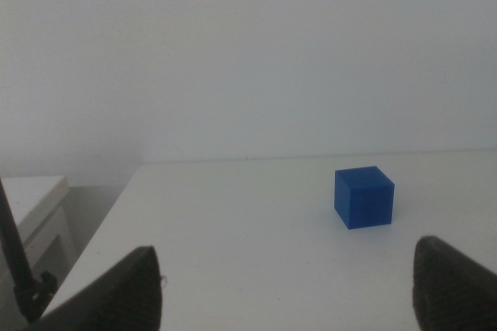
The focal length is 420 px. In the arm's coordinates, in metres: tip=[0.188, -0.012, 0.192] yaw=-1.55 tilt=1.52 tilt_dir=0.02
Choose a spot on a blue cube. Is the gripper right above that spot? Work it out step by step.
Blue cube: pixel (364, 197)
Spot straight below the gripper: below the image
Error right in the image ≈ 0.088 m
Error up in the image ≈ 0.299 m
Image right, in the arm's axes = (cos(yaw), sin(yaw)) = (cos(-1.55), sin(-1.55)) = (0.021, -1.000)
Image up, in the arm's axes = (-sin(yaw), cos(yaw)) = (1.000, 0.021)
Move = error right * image right + error up * image up = 0.088 * (0.021, -1.000) + 0.299 * (1.000, 0.021) = (0.301, -0.082) m
Goal = tip + move = (0.188, -0.012) + (0.301, -0.082) = (0.489, -0.094) m
Length of the move = sqrt(0.301^2 + (-0.082)^2) = 0.312 m
Lined up (within 0.02 m)? 0.312 >= 0.02, so no
